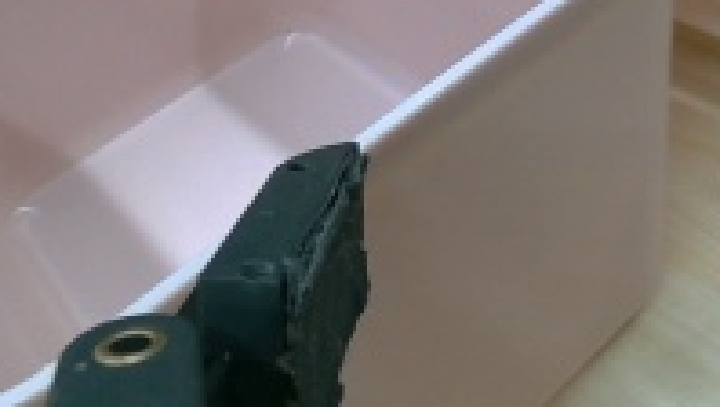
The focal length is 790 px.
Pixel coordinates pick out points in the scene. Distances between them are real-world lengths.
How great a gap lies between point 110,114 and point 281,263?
0.268 m

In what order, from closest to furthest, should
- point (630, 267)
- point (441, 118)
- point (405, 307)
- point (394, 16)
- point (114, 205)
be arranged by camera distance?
point (441, 118), point (405, 307), point (630, 267), point (394, 16), point (114, 205)

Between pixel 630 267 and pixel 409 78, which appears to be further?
pixel 409 78

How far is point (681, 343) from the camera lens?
21.2 centimetres

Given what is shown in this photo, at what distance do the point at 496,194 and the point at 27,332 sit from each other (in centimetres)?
18.8

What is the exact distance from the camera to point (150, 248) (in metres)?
0.290

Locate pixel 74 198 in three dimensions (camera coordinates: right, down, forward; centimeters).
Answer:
(-10.5, -0.3, 31.7)

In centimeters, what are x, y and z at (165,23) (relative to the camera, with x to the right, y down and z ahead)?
(-7.4, -7.1, 31.8)

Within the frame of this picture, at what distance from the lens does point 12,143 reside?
12.11 inches

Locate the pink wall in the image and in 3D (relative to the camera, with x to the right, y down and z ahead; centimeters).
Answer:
[514, 194], at (2.9, -0.2, 14.6)

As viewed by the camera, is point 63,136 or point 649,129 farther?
point 63,136

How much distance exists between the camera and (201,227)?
0.950 feet

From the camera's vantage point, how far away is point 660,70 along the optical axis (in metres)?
0.158

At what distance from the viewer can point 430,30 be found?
270 millimetres

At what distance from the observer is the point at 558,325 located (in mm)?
188

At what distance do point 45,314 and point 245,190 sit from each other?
7.5 cm

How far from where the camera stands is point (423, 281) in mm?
143

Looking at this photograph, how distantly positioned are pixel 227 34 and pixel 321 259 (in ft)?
0.887
